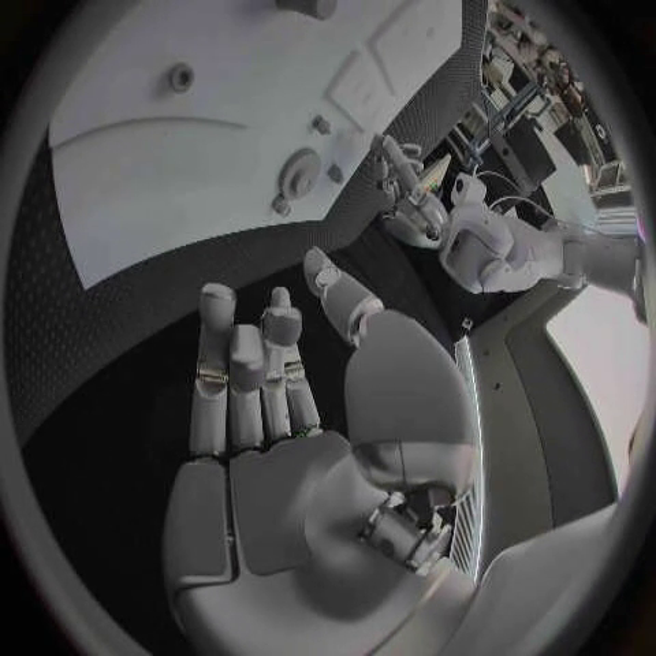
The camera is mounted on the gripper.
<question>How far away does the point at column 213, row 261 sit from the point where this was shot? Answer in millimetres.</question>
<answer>220mm.</answer>
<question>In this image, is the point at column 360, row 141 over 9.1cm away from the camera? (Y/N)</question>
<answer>Y.</answer>
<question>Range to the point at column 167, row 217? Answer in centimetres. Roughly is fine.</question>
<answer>12cm.</answer>
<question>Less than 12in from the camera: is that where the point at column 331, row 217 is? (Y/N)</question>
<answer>N.</answer>
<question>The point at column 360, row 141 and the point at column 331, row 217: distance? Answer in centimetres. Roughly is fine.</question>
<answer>18cm.</answer>
